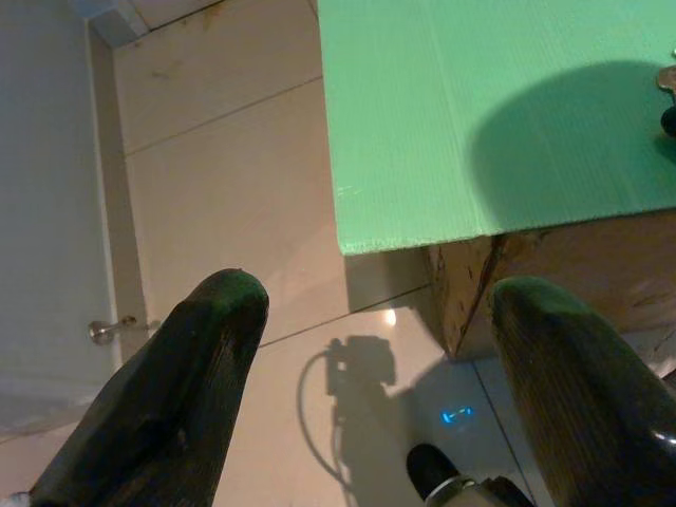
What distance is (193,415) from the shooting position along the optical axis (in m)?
0.06

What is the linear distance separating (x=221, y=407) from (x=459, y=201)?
0.20m

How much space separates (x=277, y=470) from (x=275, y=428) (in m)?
0.06

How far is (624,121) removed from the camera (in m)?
0.24

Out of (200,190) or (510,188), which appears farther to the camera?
(200,190)

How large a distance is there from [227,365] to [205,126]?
926 millimetres

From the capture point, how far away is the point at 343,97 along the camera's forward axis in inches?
11.56

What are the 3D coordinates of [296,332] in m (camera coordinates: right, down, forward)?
(-0.077, 0.135, 0.751)

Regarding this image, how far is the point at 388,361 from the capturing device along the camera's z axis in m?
0.71

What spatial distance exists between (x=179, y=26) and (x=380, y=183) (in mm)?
1012

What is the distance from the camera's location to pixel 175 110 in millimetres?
943

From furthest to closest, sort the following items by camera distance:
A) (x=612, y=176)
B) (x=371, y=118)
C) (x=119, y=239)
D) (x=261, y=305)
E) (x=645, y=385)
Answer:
(x=119, y=239)
(x=371, y=118)
(x=612, y=176)
(x=261, y=305)
(x=645, y=385)

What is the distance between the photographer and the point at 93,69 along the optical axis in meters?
0.92

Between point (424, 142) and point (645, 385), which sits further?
point (424, 142)

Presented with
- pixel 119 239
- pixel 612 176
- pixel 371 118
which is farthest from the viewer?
pixel 119 239

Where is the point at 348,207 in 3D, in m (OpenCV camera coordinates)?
(0.005, -0.029, 0.260)

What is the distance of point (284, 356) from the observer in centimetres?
74.3

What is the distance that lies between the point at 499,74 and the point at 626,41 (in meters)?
0.08

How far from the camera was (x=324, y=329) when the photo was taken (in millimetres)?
748

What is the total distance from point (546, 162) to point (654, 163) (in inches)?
2.13

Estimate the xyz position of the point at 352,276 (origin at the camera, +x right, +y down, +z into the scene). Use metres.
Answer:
(0.021, 0.038, 0.770)

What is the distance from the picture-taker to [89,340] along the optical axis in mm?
672

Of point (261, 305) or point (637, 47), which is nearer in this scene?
point (261, 305)
